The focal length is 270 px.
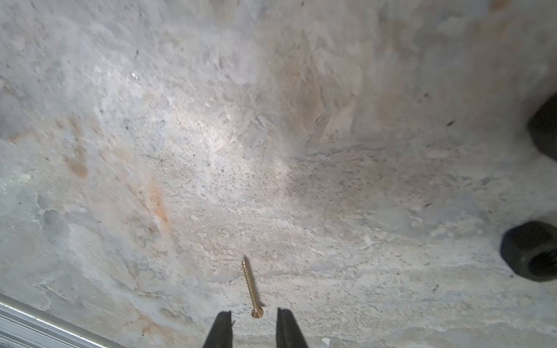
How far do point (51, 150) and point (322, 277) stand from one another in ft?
0.485

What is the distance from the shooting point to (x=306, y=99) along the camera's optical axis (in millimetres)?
104

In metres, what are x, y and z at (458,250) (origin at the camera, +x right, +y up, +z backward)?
(0.083, -0.033, -0.134)

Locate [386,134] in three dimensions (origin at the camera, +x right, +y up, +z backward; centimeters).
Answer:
(4.1, 1.4, -11.0)

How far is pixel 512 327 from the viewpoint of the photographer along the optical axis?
157 mm

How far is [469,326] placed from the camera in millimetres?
159

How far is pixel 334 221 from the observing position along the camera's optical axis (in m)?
0.131

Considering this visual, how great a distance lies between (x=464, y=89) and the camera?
10.1cm

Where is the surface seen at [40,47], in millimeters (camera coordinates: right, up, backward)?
(-93, 47, -98)

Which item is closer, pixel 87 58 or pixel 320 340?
pixel 87 58

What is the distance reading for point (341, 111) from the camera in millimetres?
106

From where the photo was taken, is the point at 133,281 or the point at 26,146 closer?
the point at 26,146

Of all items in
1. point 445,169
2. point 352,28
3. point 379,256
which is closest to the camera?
point 352,28

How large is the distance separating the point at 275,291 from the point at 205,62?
119mm

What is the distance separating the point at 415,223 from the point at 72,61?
0.519 ft

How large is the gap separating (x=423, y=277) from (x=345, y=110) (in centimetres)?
9.3

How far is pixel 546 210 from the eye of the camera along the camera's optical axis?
12.2cm

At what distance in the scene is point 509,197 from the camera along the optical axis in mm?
120

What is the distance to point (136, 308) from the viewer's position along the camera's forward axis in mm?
174

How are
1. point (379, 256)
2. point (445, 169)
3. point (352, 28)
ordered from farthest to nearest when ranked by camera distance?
point (379, 256) > point (445, 169) > point (352, 28)

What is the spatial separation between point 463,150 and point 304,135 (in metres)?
0.061

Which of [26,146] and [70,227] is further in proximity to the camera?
[70,227]

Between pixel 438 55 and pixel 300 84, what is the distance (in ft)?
0.150
